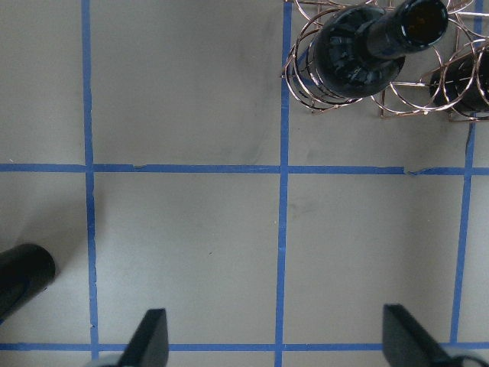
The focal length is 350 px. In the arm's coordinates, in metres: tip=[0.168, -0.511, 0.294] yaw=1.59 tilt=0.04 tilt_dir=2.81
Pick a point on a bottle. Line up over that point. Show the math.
Bottle: at (354, 57)
Spot straight below the gripper: (253, 217)
Error right in the image ≈ 0.069 m
Error up in the image ≈ 0.144 m
Image right, in the arm's axes = (cos(yaw), sin(yaw)) = (cos(1.59), sin(1.59)) = (-0.019, 1.000)
Image up, in the arm's axes = (-sin(yaw), cos(yaw)) = (-1.000, -0.019)
Move = error right × image right + error up × image up = 0.069 × (-0.019, 1.000) + 0.144 × (-1.000, -0.019) = (-0.145, 0.066) m
Target = tip + move = (0.168, -0.511) + (-0.145, 0.066) = (0.023, -0.445) m
Length of the move = √((-0.145)² + 0.066²) = 0.159 m
Lined up to begin with (within 0.02 m)? 0.159 ≥ 0.02, so no
